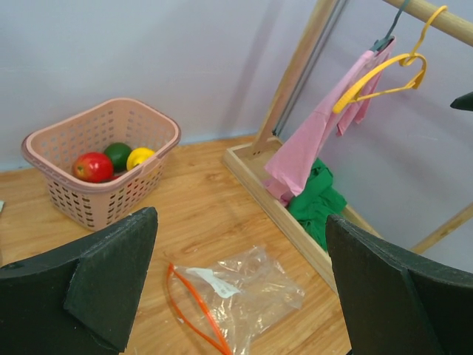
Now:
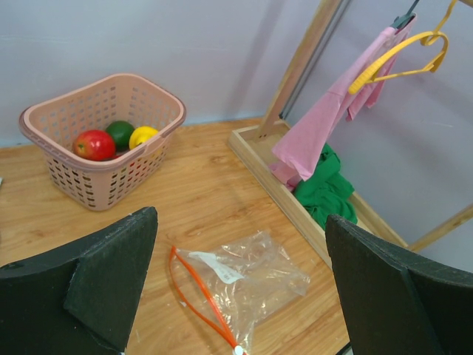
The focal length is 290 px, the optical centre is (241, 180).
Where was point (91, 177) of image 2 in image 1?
[90, 198]
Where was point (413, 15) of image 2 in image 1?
[392, 37]
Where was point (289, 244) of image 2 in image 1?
[284, 258]
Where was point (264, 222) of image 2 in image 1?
[259, 237]
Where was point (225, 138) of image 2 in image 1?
[219, 156]
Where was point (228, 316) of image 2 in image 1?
[225, 330]
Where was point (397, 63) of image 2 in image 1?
[382, 81]
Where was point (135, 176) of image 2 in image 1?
[133, 196]
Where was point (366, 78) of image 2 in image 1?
[348, 98]
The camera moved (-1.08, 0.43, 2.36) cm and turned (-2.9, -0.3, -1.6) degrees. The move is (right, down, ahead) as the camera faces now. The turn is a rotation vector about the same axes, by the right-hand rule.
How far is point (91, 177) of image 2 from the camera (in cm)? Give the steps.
Match in image 1: (90, 198)
Lens distortion: small
Corrected for the turn = (90, 198) rotated by (2.9, 0.3, 1.6) degrees = (92, 179)
Parallax in y = 179 − 177 = 2 px, too small to triangulate
Depth by eye ≈ 50.1 cm
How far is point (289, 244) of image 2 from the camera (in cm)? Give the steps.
Match in image 1: (284, 258)
Lens distortion: small
Corrected for the turn = (284, 258) rotated by (2.9, 0.3, 1.6) degrees = (283, 244)
Parallax in x = 283 − 289 = -6 px, too small to triangulate
Depth by eye ≈ 72.4 cm
